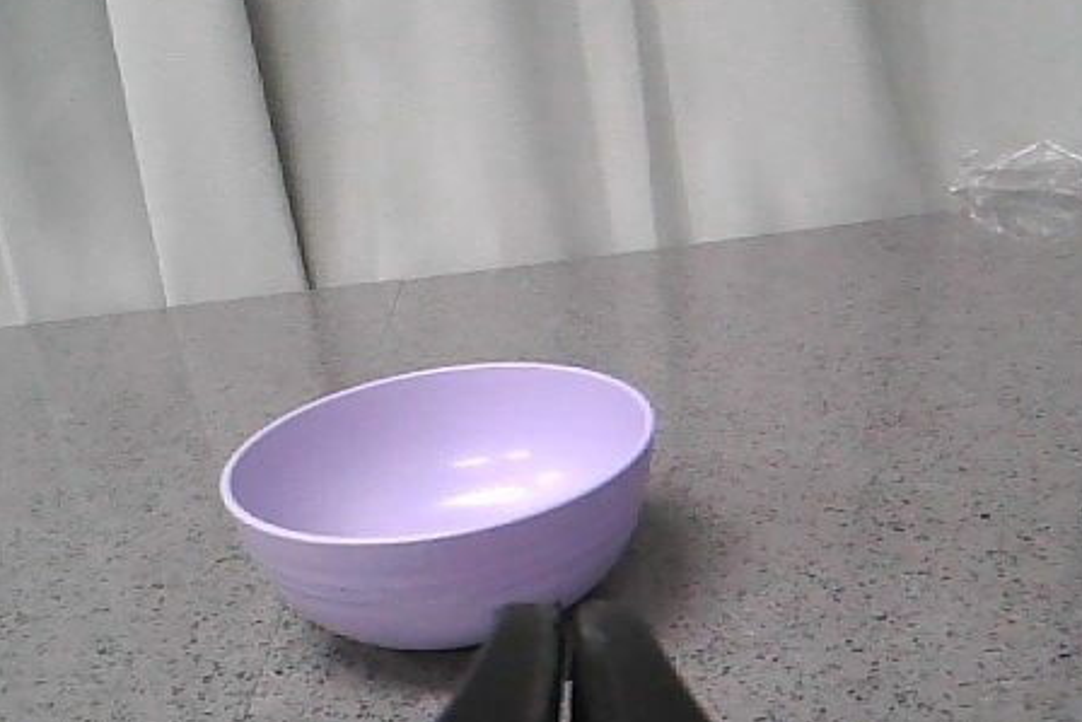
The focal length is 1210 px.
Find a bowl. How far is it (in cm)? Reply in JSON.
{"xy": [414, 503], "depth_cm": 42.2}
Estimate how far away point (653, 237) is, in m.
0.81
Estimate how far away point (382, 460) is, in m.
0.42
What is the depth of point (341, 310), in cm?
75.4
